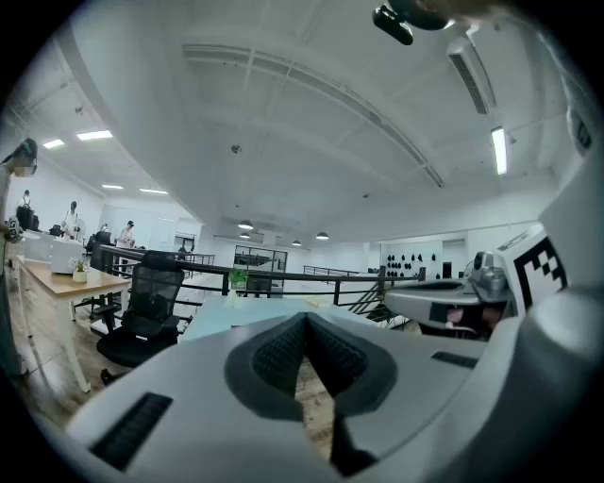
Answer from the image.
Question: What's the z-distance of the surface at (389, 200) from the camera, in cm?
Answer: Roughly 402.9 cm from the viewpoint.

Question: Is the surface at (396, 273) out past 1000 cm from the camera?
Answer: No

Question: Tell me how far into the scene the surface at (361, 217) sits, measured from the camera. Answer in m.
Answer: Estimated at 4.864 m.

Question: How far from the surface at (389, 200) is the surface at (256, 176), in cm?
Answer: Approximately 406.8 cm.

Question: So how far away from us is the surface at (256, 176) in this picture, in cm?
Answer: Approximately 355.9 cm.

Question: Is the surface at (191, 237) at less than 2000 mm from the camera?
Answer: No

